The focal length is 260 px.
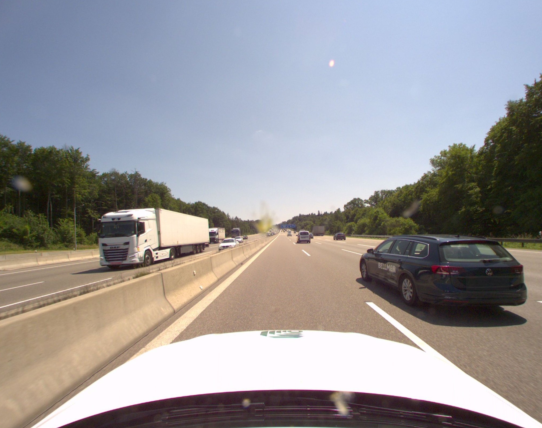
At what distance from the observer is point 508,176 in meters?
35.3

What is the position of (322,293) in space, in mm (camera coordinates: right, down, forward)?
(1278, 1946, 6325)

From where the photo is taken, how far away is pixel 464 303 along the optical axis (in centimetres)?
354

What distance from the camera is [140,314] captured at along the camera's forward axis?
4094 mm

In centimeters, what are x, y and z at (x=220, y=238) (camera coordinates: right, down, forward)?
(-1336, 650, 6975)

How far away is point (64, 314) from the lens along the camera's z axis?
109 inches

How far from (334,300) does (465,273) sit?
2.68 metres

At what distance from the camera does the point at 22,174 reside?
73373 mm

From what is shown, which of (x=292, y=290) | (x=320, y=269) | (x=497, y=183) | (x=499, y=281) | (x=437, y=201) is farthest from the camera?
(x=437, y=201)

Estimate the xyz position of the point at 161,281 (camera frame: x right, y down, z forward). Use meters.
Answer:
(-2.11, 1.29, 5.02)

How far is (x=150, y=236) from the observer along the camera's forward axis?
18084 mm

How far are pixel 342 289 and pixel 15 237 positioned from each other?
2531 inches

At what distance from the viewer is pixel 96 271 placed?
52.9 feet

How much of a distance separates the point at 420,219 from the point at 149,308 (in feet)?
234

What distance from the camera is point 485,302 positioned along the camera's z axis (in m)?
3.29

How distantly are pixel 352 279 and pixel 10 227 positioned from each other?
66.8 m

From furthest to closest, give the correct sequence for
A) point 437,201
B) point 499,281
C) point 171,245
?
point 437,201 > point 171,245 > point 499,281

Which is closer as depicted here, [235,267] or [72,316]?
[72,316]

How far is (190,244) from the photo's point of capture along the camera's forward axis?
25.8 m

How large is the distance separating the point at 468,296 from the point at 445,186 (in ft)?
161

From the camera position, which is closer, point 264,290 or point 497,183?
point 264,290

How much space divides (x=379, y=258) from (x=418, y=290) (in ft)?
6.63
